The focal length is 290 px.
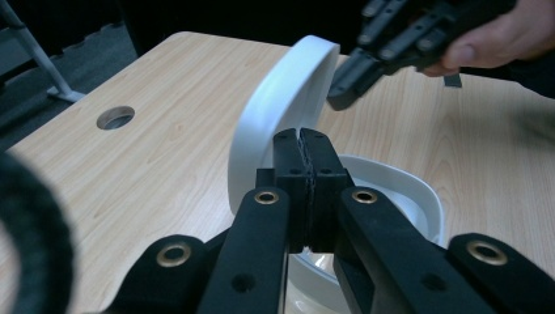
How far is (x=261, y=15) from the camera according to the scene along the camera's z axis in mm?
769

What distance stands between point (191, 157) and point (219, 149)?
1.25 inches

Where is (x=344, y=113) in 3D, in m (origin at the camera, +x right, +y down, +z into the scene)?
(0.085, -0.056, 0.358)

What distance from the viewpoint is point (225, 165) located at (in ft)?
1.015

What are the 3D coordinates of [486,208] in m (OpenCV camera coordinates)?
(0.189, 0.047, 0.256)

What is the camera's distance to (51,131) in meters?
0.365

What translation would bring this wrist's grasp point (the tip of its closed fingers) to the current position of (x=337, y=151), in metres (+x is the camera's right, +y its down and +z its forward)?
(0.056, -0.009, 0.204)

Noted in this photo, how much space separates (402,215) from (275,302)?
0.128ft

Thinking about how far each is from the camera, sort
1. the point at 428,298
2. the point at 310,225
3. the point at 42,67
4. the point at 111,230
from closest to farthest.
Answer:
the point at 428,298 < the point at 310,225 < the point at 111,230 < the point at 42,67

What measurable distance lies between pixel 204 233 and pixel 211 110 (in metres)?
0.178

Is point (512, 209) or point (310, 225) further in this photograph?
point (512, 209)

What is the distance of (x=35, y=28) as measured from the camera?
5.022 ft

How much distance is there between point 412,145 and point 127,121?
1.163ft

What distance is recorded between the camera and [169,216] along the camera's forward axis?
0.270m

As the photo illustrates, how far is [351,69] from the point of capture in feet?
0.649

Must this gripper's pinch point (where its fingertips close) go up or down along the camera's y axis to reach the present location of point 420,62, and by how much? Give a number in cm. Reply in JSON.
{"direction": "up", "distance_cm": 6.7}

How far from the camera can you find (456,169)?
28.8 centimetres

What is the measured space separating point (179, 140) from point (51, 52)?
191.3cm

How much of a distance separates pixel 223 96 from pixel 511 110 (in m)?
0.365

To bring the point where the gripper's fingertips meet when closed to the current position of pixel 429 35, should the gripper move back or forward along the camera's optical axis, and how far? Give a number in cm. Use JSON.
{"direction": "forward", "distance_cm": 6.9}

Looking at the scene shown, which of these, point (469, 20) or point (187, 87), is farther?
point (187, 87)

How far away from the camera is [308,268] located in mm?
129

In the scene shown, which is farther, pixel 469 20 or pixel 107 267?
pixel 107 267

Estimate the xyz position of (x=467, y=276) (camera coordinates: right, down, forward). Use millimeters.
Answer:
(37, 23, 54)

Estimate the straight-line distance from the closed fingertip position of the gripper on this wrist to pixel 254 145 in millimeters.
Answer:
24

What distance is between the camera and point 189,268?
5.6 centimetres

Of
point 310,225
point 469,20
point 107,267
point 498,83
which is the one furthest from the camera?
point 498,83
